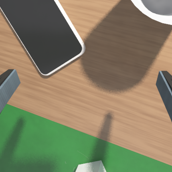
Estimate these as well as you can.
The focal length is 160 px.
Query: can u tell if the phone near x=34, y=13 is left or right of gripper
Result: Left.
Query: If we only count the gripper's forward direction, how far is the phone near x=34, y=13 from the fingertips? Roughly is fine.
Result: I'd say 10 centimeters.
